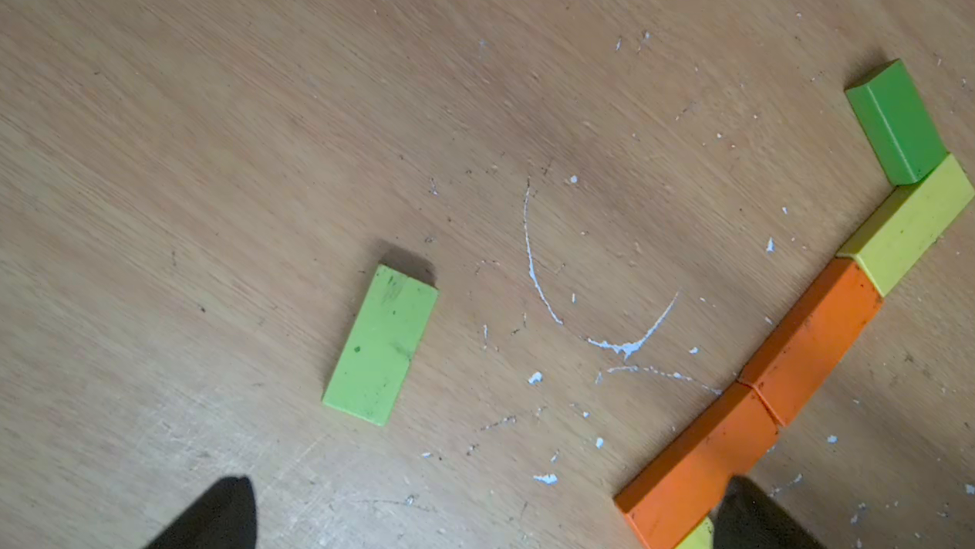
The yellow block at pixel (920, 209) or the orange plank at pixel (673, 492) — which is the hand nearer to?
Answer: orange plank
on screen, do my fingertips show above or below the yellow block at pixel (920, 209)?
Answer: below
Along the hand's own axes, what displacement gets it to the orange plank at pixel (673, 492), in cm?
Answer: right 10.1, down 14.7, forward 11.0
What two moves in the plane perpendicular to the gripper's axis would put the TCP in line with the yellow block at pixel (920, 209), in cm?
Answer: right 25.7, down 4.6
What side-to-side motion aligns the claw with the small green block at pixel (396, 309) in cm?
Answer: left 3.4
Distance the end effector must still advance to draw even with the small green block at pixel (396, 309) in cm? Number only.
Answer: 12.6
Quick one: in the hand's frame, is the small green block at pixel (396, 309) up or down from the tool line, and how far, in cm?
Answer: down 5.4
